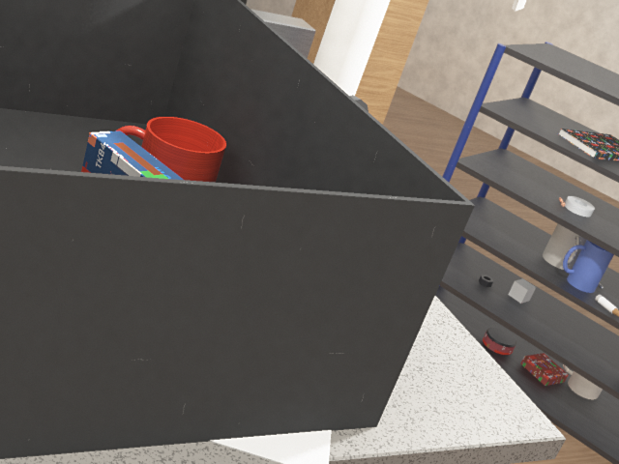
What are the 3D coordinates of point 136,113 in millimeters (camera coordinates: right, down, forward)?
(-230, -158, 1170)

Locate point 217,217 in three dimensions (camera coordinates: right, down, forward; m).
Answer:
(-0.060, -0.009, 0.568)

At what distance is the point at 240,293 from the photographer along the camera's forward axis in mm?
611

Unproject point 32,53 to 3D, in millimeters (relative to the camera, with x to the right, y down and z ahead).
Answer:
(-337, -217, 1066)

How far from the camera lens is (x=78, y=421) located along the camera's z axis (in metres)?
0.609

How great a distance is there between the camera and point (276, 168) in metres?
0.920

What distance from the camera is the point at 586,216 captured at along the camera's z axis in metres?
2.134

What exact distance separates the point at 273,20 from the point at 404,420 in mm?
2013

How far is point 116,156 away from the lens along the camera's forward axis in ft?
2.803

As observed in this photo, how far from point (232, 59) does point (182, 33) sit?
152 mm

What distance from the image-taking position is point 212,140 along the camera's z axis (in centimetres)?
99.7

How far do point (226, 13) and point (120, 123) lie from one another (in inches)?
8.90

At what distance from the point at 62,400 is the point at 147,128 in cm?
41.7

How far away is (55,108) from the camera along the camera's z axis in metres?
1.117

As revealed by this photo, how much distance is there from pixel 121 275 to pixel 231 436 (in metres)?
0.191

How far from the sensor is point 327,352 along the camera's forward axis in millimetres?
682

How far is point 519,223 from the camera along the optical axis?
239.3 cm
